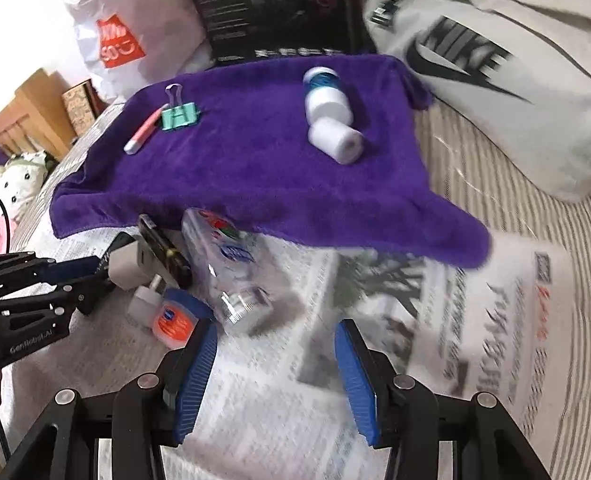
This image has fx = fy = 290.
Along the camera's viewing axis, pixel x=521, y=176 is 19.5 cm out.
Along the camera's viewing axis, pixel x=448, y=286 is 15.8 cm out.
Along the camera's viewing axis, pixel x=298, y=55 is 33.9 cm out.
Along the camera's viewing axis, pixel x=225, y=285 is 15.3 cm out.
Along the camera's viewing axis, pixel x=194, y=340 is 9.4 cm out.
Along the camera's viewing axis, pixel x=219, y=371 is 15.5 cm out.
